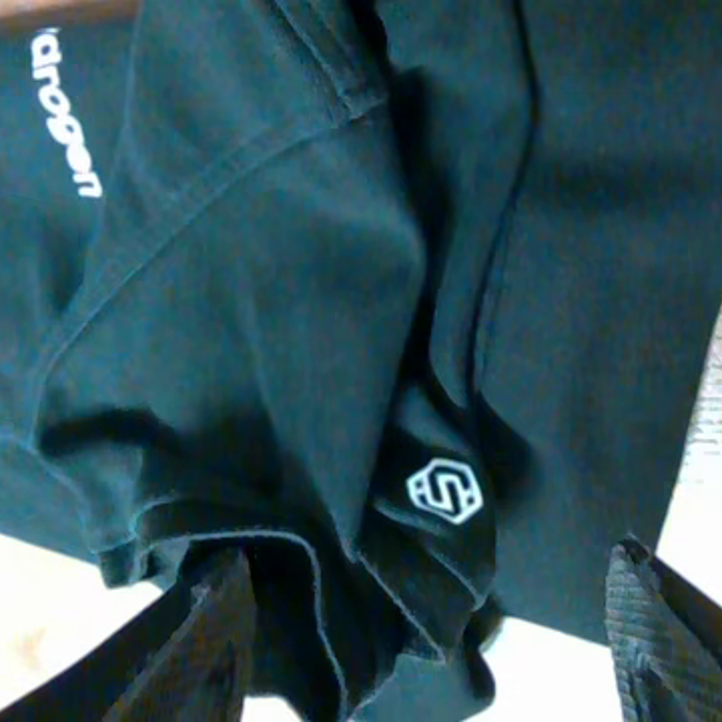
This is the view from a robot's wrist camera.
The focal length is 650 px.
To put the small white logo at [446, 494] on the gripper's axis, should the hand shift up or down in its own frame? Move down.
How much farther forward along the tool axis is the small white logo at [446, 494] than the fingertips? Roughly 7.9 centimetres ahead of the tips.
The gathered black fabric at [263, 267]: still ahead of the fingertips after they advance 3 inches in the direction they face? Yep.
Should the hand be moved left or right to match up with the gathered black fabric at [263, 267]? I'd say left.
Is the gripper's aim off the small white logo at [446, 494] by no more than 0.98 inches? Nope.
